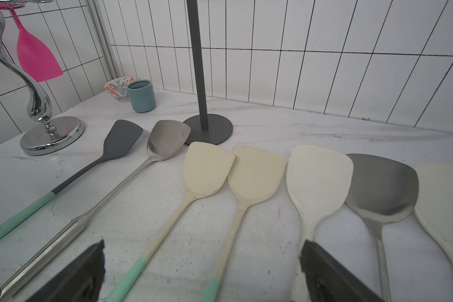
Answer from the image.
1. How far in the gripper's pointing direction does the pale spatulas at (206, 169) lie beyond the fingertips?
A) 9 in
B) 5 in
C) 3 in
A)
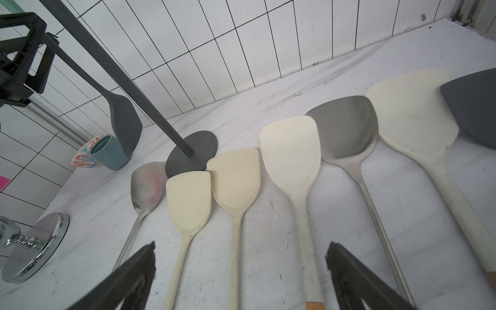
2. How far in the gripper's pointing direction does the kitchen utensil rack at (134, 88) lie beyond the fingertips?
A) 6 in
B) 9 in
B)
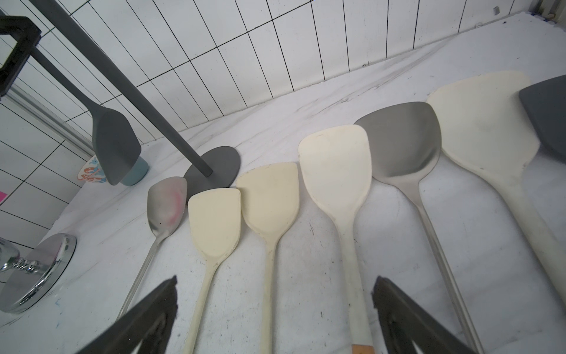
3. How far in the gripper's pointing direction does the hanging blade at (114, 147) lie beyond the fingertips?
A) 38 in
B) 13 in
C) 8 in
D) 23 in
C)
